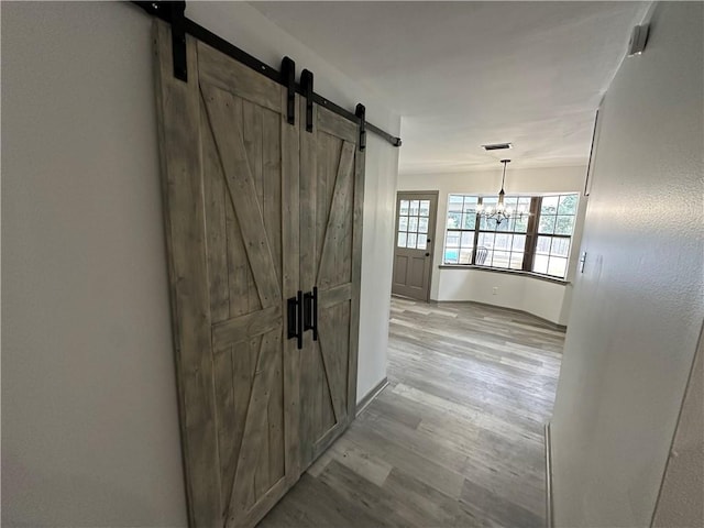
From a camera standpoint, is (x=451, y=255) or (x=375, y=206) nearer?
(x=375, y=206)

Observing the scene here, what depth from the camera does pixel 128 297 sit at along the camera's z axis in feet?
3.23

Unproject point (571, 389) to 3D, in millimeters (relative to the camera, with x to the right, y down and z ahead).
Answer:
(1332, 764, 1695)

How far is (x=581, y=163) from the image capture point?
13.9 feet

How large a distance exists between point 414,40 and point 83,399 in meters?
2.04

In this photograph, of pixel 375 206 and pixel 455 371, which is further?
pixel 455 371

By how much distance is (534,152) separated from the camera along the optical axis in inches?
146

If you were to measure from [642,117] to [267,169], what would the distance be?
1537mm

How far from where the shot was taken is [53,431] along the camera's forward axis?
33.7 inches

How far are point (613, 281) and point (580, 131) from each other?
246 cm

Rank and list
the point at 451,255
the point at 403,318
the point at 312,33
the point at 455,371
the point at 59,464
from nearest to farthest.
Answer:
the point at 59,464 → the point at 312,33 → the point at 455,371 → the point at 403,318 → the point at 451,255

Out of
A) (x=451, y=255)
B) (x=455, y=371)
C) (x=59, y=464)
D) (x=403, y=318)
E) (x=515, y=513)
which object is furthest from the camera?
(x=451, y=255)

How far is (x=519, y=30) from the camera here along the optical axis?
132cm

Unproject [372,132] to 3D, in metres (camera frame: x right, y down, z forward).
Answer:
(0.16, -1.01, 2.14)

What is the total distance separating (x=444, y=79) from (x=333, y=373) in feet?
7.08

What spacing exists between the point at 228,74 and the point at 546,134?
3124 mm

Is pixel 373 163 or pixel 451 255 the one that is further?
pixel 451 255

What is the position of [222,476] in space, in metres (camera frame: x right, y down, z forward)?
(-0.63, 1.04, 1.37)

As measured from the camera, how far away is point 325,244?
179 cm

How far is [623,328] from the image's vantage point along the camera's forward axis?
0.95 metres

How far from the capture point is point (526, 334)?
14.2 feet

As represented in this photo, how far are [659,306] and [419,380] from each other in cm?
262

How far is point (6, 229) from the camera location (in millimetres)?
729
